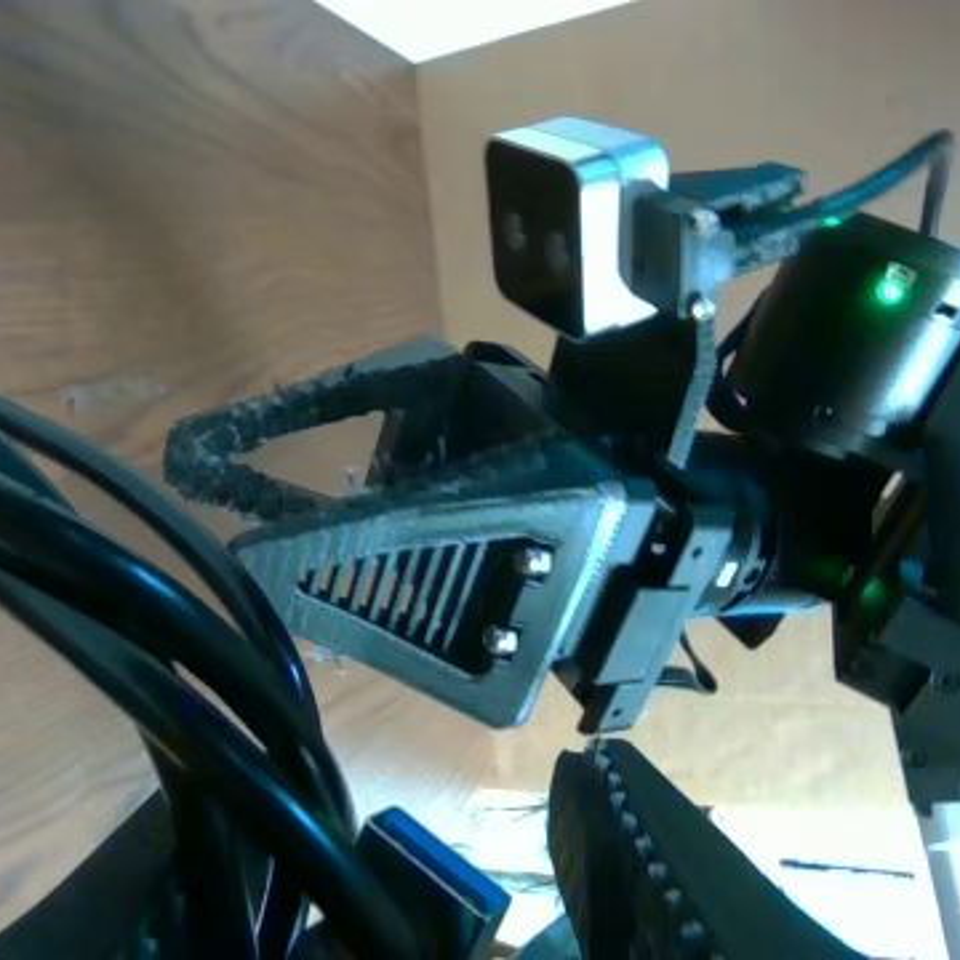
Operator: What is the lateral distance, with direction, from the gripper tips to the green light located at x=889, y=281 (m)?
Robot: right: 0.124 m
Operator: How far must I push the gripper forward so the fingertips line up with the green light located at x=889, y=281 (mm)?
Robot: approx. 158 mm
